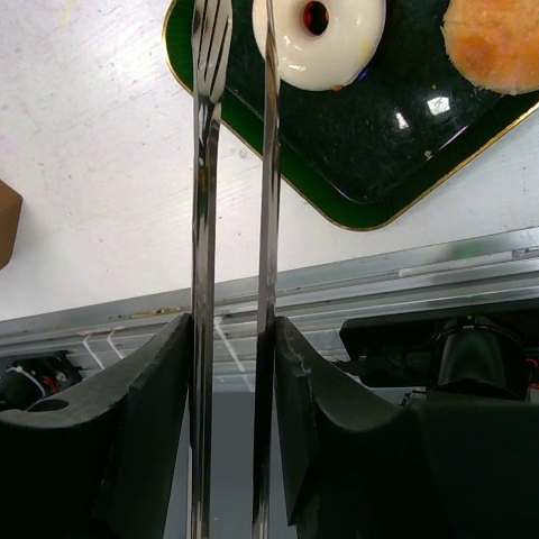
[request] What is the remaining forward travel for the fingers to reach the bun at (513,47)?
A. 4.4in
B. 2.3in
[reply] A
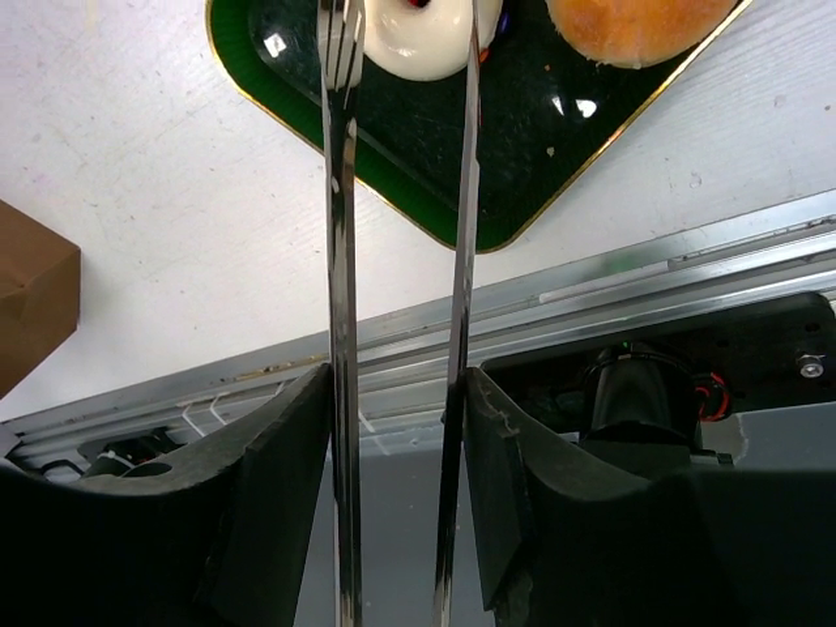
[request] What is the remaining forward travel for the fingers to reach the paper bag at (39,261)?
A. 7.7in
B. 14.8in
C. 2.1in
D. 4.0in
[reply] A
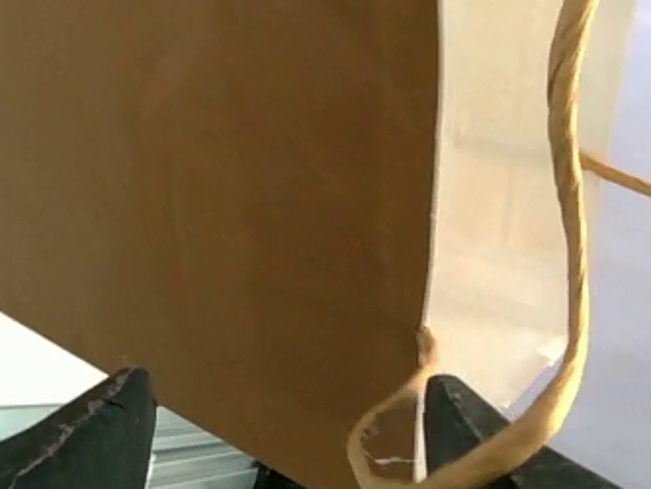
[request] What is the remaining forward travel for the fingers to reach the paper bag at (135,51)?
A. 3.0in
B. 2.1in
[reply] A
